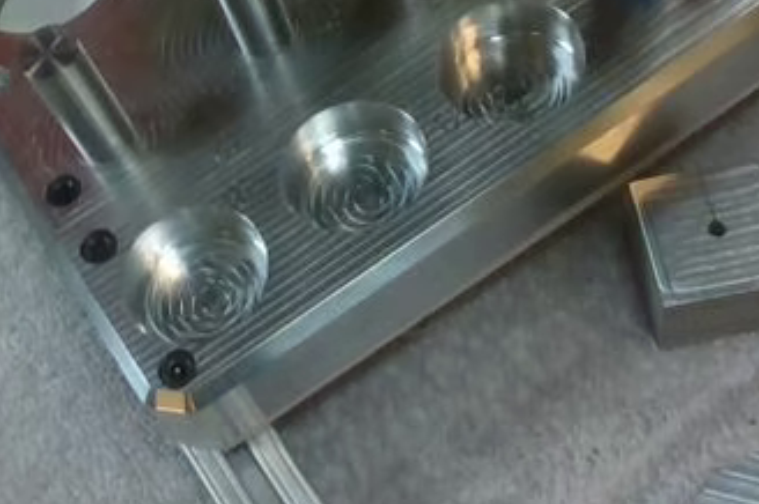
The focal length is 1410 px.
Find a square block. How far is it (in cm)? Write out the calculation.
Pixel: (718, 250)
Opposite edges: (707, 174), (735, 331)
Apparent size = √((735 - 707)² + (331 - 174)²) = 159 px
Real size ≈ 4.4 cm
Distance from the camera = focal length × real size / apparent size = 1410 × 4.4 / 159 = 39.0 cm
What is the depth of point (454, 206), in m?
0.37
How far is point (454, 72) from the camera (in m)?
0.39
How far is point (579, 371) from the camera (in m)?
0.40
